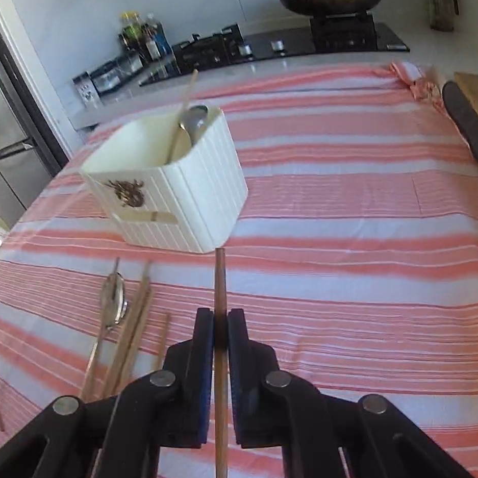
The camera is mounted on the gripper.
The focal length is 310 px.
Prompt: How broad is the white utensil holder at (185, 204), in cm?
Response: 17.3

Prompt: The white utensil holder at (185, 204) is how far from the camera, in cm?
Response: 30.9

